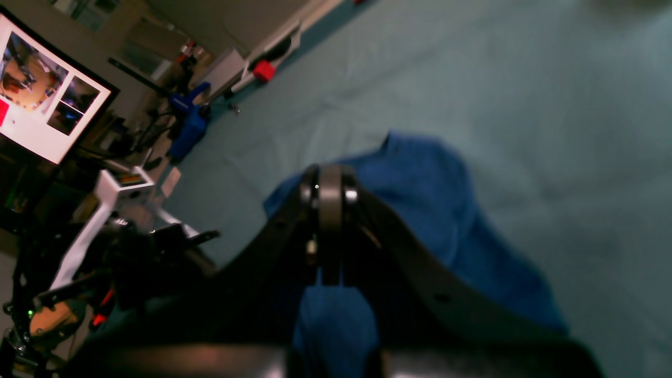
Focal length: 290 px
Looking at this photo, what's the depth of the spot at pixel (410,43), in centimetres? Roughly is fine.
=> about 36 cm
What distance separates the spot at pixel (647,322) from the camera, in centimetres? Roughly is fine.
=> about 14 cm
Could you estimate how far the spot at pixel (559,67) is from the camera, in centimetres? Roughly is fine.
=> about 23 cm
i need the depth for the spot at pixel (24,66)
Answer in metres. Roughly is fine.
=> about 0.68 m
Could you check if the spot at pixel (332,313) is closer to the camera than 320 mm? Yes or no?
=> yes
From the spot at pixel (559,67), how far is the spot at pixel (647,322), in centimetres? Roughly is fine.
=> about 19 cm
